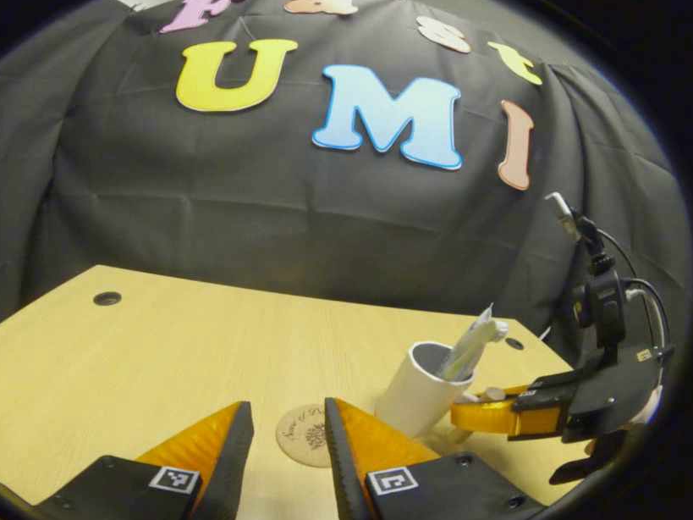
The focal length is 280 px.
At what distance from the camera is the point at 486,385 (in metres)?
0.410

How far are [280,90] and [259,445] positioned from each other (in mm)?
916

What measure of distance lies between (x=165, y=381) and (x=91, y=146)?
2.862ft

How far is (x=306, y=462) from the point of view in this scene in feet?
0.674

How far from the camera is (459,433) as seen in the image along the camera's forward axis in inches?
10.18

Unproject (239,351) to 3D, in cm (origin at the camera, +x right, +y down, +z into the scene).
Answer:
(-16.5, 16.4, 38.0)

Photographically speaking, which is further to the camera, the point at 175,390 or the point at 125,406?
the point at 175,390

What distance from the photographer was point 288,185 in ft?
2.252

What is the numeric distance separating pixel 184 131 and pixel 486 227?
928 millimetres

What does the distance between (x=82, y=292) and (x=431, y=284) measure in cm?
90.5

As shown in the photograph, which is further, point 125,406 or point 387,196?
point 387,196

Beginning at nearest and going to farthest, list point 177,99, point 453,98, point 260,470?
1. point 260,470
2. point 177,99
3. point 453,98

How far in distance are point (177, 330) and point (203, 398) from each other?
0.579ft

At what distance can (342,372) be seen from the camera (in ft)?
1.283

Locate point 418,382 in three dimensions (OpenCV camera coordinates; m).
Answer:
(0.081, 0.141, 0.250)

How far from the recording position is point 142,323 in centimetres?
36.3

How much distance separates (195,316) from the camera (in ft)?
1.456

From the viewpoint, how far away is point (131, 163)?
0.571 metres

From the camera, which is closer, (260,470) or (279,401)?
(260,470)

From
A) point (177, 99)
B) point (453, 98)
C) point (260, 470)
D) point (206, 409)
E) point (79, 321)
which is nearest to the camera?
point (260, 470)

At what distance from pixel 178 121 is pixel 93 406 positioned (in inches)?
32.13

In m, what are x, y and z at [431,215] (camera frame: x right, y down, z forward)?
(0.237, -0.139, 0.717)

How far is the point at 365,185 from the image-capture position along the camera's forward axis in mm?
706
